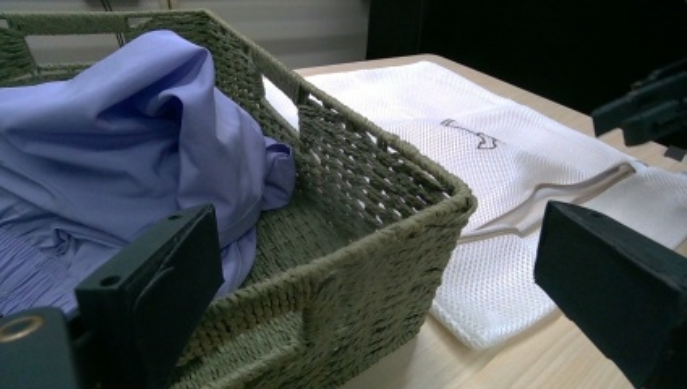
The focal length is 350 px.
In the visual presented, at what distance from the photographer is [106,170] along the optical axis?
0.192m

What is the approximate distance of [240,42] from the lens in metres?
0.325

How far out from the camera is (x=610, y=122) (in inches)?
12.21

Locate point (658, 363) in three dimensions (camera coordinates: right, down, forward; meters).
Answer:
(0.054, 0.029, 0.060)

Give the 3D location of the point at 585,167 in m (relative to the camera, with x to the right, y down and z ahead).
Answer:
(0.274, -0.031, 0.395)

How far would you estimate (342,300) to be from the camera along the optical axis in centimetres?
14.5

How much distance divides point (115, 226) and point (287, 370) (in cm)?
13.1

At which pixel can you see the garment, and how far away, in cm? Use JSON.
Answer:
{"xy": [122, 146], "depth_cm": 19.2}

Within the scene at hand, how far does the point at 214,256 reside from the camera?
0.091 metres

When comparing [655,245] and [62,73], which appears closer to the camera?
[655,245]

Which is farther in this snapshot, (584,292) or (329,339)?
(329,339)

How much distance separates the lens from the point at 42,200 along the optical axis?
0.636 ft

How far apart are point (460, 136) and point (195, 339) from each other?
36.7cm

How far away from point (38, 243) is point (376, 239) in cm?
21.4

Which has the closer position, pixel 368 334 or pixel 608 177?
pixel 368 334

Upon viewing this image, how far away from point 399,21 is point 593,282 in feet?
5.261

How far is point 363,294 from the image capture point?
0.153 meters

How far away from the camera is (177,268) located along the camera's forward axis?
0.072 metres
